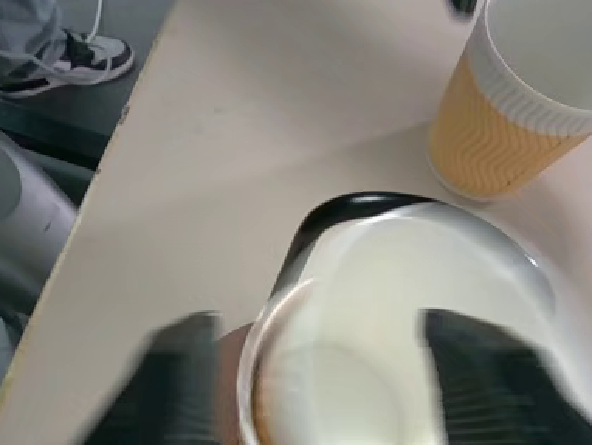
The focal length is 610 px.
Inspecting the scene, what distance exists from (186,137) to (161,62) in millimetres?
46

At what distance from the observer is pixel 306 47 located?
0.339m

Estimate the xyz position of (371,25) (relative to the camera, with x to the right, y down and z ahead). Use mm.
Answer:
(41, -109, 355)

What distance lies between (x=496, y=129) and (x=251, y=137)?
114mm

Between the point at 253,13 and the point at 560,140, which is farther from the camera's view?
the point at 253,13

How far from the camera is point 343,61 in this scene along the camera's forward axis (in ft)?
1.114

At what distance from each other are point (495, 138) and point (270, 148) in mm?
104

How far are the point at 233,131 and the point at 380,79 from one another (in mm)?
88

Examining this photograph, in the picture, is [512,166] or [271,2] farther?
[271,2]

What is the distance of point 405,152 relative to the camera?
31.9cm

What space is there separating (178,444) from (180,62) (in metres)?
0.279

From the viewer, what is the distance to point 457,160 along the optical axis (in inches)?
11.31

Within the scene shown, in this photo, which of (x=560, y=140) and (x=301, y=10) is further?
(x=301, y=10)

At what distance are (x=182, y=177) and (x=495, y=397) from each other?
234 millimetres

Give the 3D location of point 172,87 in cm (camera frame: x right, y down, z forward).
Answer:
(-6.2, -6.7, 31.1)

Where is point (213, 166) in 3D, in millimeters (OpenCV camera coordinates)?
(-40, -26, 295)

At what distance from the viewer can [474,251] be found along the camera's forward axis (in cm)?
13.8

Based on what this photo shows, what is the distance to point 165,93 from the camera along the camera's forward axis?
30.9 cm

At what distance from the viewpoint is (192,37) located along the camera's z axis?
32.8 cm

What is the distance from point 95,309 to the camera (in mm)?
253

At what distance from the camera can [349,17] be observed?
1.163ft
